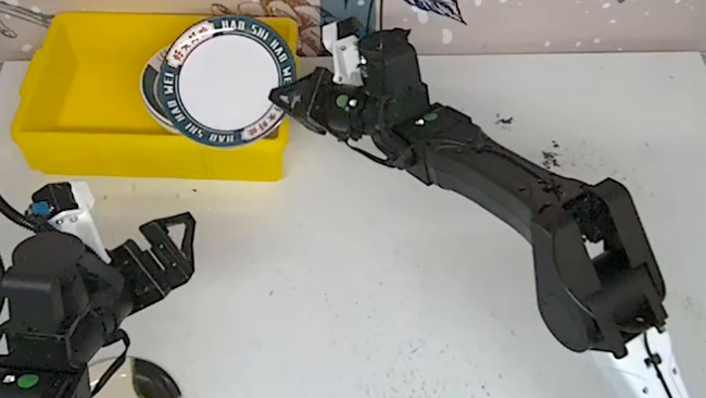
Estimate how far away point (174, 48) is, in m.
1.05
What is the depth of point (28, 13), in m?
1.23
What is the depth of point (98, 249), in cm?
74.0
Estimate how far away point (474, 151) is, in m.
0.79
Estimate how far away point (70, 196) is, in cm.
75.8
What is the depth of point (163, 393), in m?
0.88
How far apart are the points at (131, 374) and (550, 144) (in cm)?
65.3
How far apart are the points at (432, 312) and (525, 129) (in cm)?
34.8
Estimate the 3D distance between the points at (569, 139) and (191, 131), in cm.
54.4
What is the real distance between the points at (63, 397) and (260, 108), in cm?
50.0
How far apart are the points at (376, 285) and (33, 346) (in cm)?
47.2
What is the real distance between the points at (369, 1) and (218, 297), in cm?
52.2
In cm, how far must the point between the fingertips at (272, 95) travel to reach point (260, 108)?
2.3
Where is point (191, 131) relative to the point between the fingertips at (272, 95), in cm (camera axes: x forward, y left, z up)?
-0.9, 10.4, -4.7
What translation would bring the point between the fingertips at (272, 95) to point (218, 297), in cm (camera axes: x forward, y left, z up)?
-5.6, 6.3, -25.2
